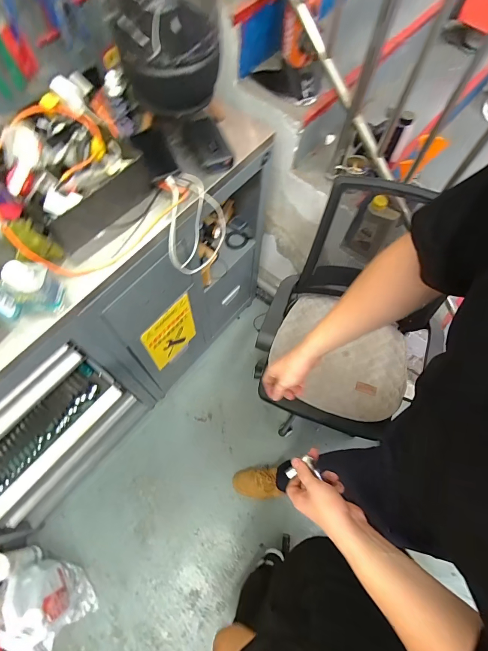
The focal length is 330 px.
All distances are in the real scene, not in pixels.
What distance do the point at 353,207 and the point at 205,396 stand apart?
38.70 inches

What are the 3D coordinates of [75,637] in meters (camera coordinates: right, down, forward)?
(-0.613, 1.136, 1.105)

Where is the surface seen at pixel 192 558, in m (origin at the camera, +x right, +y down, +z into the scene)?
(-0.202, 0.917, 1.230)

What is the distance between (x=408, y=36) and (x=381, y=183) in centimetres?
76.4

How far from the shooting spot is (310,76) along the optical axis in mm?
1045

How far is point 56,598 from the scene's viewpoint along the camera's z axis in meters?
1.035

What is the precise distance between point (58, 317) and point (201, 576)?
1126 millimetres

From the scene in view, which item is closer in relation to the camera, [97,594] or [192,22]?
[192,22]

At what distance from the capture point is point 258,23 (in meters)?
1.049

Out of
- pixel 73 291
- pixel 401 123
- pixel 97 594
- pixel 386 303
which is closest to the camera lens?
pixel 386 303

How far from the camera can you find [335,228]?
1.216 meters

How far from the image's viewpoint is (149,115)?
0.847 m

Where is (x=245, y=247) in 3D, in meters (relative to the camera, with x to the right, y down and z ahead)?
(0.002, -0.270, 1.222)

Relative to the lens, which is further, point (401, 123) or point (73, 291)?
point (401, 123)

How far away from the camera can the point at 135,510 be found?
4.228 ft

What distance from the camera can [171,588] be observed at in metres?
1.183

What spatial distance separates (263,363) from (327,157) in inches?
33.04

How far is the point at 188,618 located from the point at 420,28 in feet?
7.495

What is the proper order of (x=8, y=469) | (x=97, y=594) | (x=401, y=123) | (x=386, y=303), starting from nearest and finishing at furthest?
(x=386, y=303) → (x=8, y=469) → (x=401, y=123) → (x=97, y=594)

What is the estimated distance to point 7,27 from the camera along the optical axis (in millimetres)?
706

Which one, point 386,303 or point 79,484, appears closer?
point 386,303

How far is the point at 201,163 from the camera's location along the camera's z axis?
0.854 m

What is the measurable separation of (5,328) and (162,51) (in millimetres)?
649
